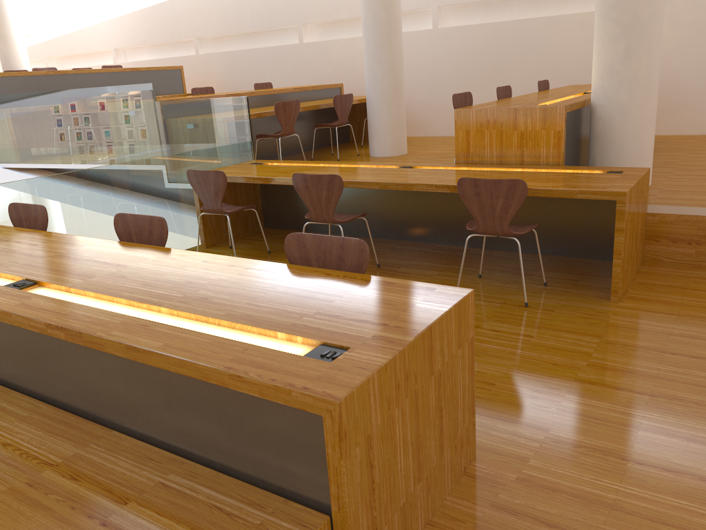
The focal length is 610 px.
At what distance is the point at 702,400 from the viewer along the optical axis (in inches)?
91.2

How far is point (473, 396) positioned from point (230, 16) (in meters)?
9.15

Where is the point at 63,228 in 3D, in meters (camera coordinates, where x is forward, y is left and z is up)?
(4.12, 1.96, 0.24)

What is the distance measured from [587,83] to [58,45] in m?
10.2

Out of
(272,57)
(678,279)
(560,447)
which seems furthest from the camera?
(272,57)

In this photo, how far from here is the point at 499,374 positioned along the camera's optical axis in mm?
2619

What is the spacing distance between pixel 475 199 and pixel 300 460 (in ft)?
7.15

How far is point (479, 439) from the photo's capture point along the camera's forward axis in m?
2.18

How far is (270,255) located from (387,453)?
10.6 feet

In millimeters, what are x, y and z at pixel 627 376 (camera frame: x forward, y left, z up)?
(2529, -1137, -461)

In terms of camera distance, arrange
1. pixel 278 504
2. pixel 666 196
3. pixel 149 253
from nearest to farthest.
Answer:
pixel 278 504, pixel 149 253, pixel 666 196

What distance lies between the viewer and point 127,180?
446cm

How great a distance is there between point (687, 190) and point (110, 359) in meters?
3.83

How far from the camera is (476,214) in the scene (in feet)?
11.0

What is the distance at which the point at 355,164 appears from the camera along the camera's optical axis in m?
4.69

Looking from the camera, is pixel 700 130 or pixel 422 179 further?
pixel 700 130

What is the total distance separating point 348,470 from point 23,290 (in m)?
1.49

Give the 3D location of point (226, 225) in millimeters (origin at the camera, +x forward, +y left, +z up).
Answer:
(5131, 1062, 333)

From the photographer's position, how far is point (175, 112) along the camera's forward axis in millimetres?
5692

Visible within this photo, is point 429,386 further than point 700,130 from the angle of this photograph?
No

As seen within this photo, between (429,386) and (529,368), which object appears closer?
(429,386)

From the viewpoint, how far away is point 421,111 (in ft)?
27.5

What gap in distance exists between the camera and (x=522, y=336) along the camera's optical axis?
2967mm
